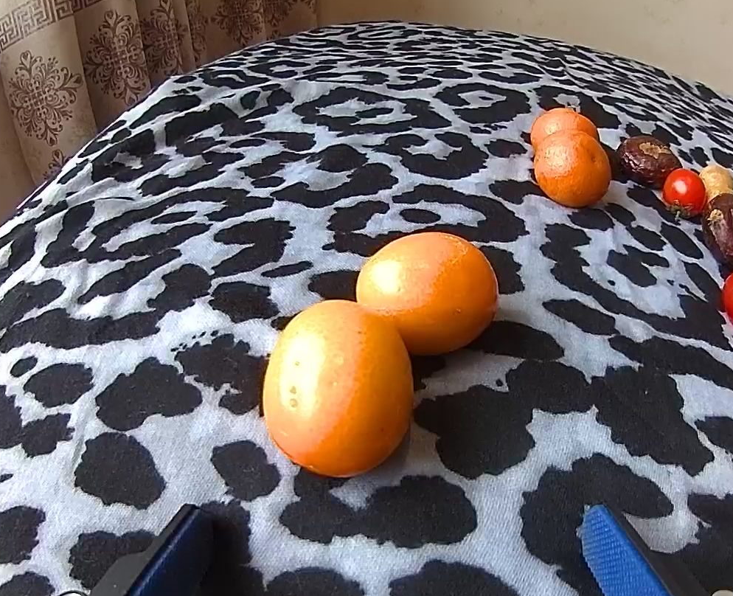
the spot at pixel (114, 485) depth value:
11 cm
straight-line distance the spot at pixel (473, 69) to the spot at pixel (724, 582):
39 cm
depth to the spot at pixel (667, 413):
12 cm
the spot at pixel (473, 69) minus the spot at pixel (724, 582) depth:
28 cm
distance from the spot at pixel (470, 547) to the spot at pixel (58, 414):
14 cm
